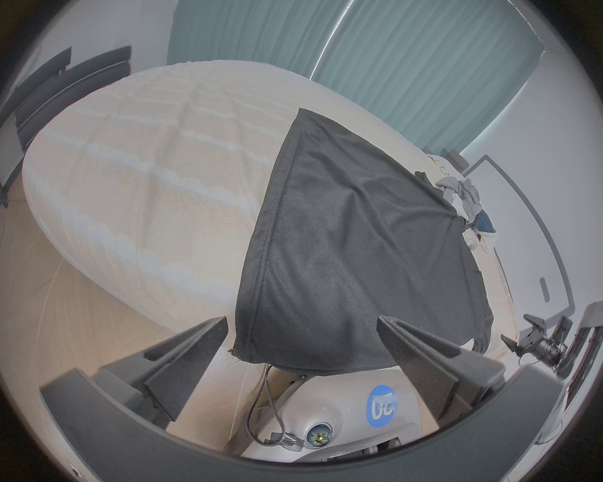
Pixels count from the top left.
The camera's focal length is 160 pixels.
<question>Tell me the distance from the viewpoint to the surface at (240, 319).</question>
<answer>10.0cm from the camera.</answer>
<question>What's the range from the camera to the surface at (435, 133)?</question>
<answer>It's 116.6cm away.</answer>
<question>Please tell me whether the surface at (176, 214) or the surface at (289, 104) is farther from the camera.</question>
<answer>The surface at (289, 104) is further away.</answer>
<question>In this picture, how far from the camera is the surface at (237, 210)?</question>
<answer>13.3cm, roughly.</answer>
<question>Would you say the surface at (260, 234) or the surface at (429, 295) is farther from the camera?</question>
<answer>The surface at (429, 295) is farther.</answer>
<question>How far is the surface at (289, 104) located from the surface at (435, 133)?</question>
<answer>The distance is about 182.0cm.</answer>
